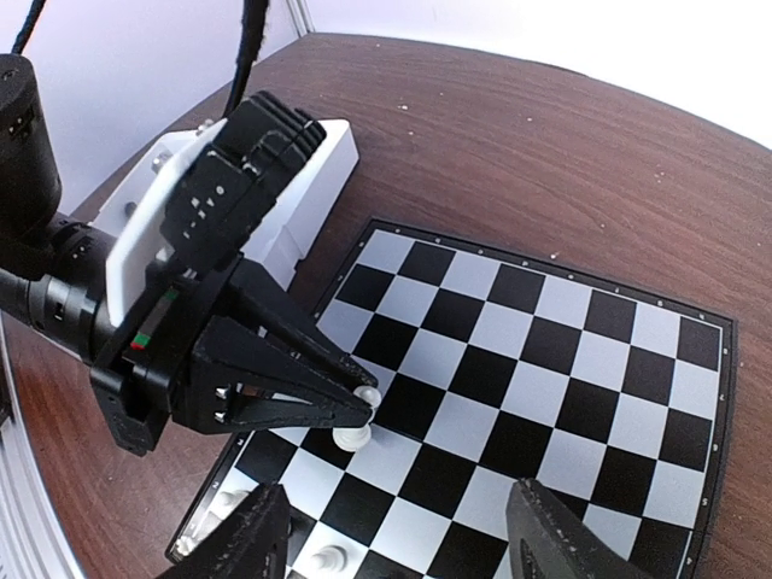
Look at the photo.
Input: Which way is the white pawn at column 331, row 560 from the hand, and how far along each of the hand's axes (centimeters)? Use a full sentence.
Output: For the jaws to reach the white pawn at column 331, row 560, they need to travel 3.3 centimetres to the left, 11.3 centimetres down and 4.3 centimetres forward.
